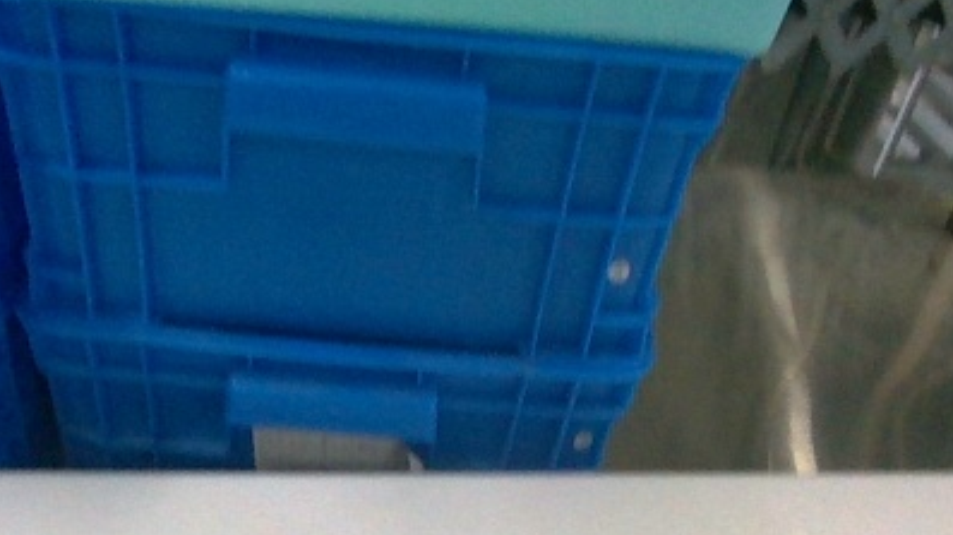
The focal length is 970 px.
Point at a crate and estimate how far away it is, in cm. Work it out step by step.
Location: (236, 173)
Edges: (10, 118), (667, 230)
Span in the image = sqrt((667 - 10)^2 + (230 - 118)^2) = 666 px
Actual span ≈ 29.0 cm
Depth = focal length * actual span / span in the image = 970 * 29.0 / 666 = 42.2 cm
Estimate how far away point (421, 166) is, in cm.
41.6
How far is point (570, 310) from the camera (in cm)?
46.8
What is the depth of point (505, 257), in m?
0.45
